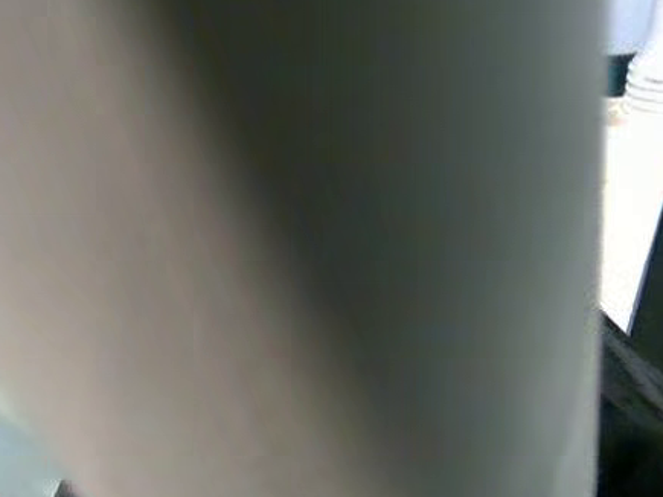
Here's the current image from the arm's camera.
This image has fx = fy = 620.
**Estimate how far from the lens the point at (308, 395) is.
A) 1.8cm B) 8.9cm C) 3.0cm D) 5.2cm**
D) 5.2cm

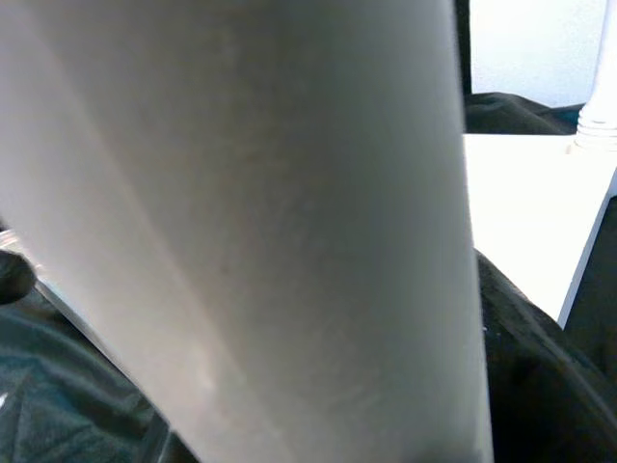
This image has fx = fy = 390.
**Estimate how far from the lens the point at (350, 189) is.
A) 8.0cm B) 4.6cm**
B) 4.6cm

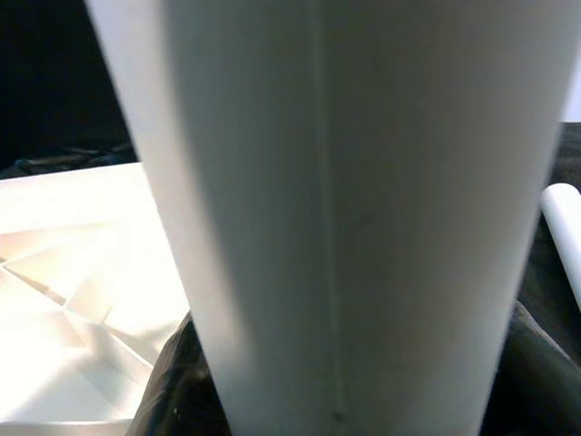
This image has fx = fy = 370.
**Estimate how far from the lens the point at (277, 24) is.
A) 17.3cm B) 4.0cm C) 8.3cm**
B) 4.0cm

